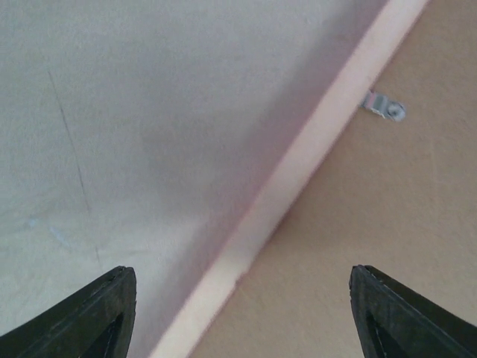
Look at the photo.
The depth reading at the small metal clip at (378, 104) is 13.7 cm.
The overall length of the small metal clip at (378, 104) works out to 2.0 cm.
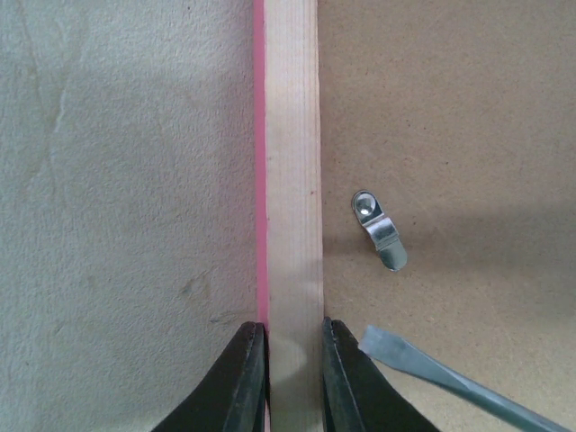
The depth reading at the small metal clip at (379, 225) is 10.0 cm.
